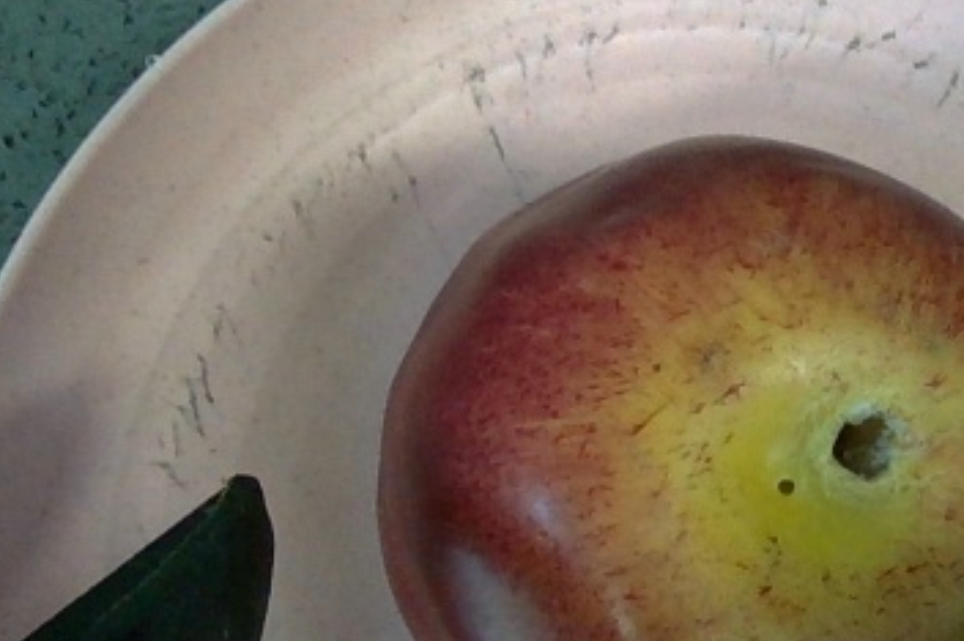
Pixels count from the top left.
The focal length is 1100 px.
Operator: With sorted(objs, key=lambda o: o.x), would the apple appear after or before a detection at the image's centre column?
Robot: After
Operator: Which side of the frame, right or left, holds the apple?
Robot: Right
